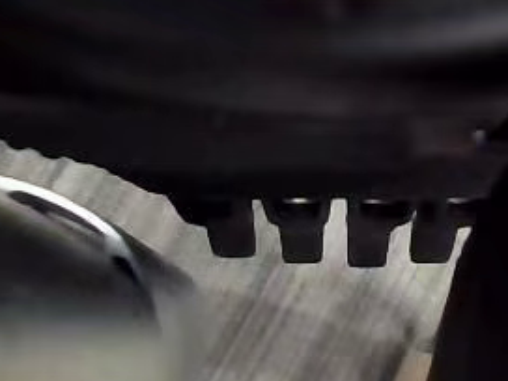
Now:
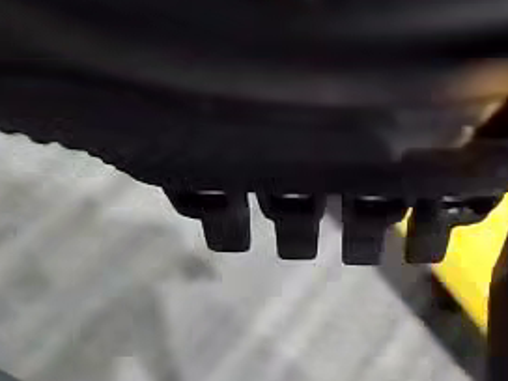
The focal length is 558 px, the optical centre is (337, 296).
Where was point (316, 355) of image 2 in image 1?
hidden
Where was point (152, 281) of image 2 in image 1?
hidden
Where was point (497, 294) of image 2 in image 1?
on the gripper
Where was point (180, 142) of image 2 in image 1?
on the gripper
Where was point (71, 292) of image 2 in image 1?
hidden
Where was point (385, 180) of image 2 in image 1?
on the gripper
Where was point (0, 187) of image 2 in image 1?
hidden
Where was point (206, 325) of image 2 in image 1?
hidden
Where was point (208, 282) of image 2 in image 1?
hidden
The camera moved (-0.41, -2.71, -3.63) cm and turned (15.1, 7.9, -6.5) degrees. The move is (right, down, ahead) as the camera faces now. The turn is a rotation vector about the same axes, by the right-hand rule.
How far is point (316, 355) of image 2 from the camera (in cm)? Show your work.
In image 1: hidden, so can't triangulate
Depth ~ 70.7 cm
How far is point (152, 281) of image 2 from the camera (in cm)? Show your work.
In image 1: hidden, so can't triangulate
Depth ~ 62.5 cm
